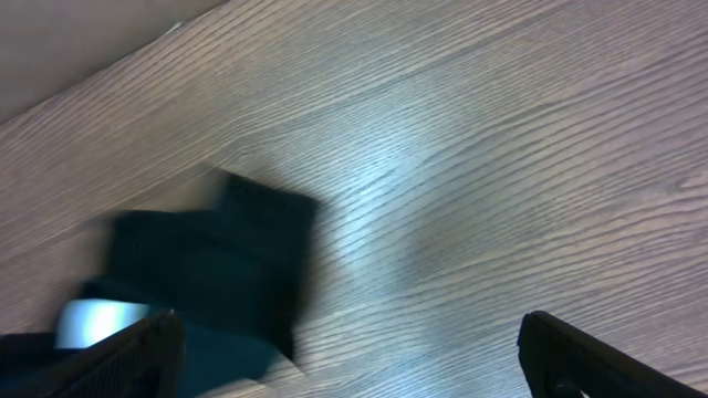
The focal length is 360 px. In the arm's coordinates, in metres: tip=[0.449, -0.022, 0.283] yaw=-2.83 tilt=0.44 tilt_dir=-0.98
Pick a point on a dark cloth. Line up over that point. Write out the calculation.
Dark cloth: at (229, 261)
Where the gripper would land: (387, 227)
Gap right in the picture ≈ -0.178 m
Gap up in the picture ≈ -0.040 m
Picture right, in the arm's axes = (cos(yaw), sin(yaw)) = (cos(-2.83), sin(-2.83)) = (-0.952, -0.307)
Picture up, in the arm's axes = (-sin(yaw), cos(yaw)) = (0.307, -0.952)
Move = gap right × picture right + gap up × picture up = -0.178 × (-0.952, -0.307) + (-0.040) × (0.307, -0.952) = (0.157, 0.093) m
Target = tip + move = (0.449, -0.022) + (0.157, 0.093) = (0.606, 0.071) m
Length of the move = √(0.157² + 0.093²) = 0.182 m
Lined up already (within 0.02 m)? 0.182 ≥ 0.02, so no
